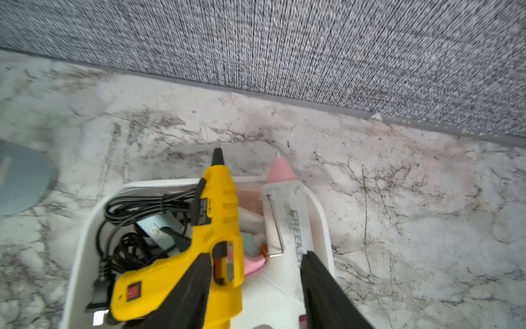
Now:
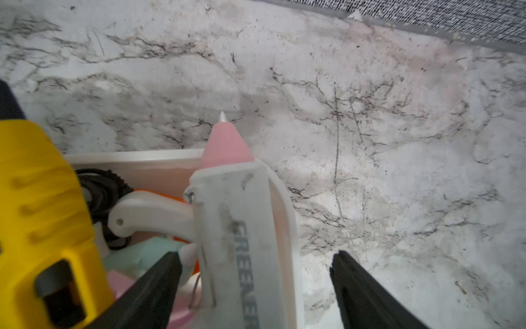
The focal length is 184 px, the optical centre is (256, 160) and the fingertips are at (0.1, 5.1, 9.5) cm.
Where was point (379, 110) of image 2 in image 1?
[400, 188]
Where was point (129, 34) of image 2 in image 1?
[224, 127]
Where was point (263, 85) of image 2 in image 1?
[308, 164]
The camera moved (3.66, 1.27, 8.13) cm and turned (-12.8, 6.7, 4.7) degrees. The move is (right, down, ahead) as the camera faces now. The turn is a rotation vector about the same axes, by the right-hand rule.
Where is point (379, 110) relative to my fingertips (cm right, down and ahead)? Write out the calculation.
Same point in image 1: (400, 188)
Lens distortion: small, but non-square pixels can throw off triangulation
Estimated depth: about 21.3 cm
Right of the camera: about 14.3 cm
Down from the camera: about -5.4 cm
Offset = (right, down, depth) - fingertips = (14.3, -5.4, 21.3) - (0.1, 5.1, 9.5) = (14.2, -10.5, 11.8) cm
Between the fingers? no
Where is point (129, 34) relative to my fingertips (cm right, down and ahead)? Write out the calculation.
Same point in image 1: (224, 127)
Lens distortion: small
Corrected for the turn = (224, 127) rotated by (12.8, -6.7, -4.7) degrees = (193, 84)
Shift in x = 193 - 129 = 64 px
Pixels from centre = 193 - 256 = -63 px
Depth = (focal length * move right - pixels from centre * move ahead) / shift = (184 * 3.66 - (-63) * 8.13) / 64 = (673.44 - (-512.19)) / 64 = 1185.63 / 64 = 18.5 cm
Right of the camera: about -12.8 cm
Down from the camera: about -11.9 cm
Offset = (right, down, depth) - fingertips = (-12.8, -11.9, 18.5) - (0.1, 5.1, 9.5) = (-12.9, -17.0, 9.0) cm
Between the fingers? no
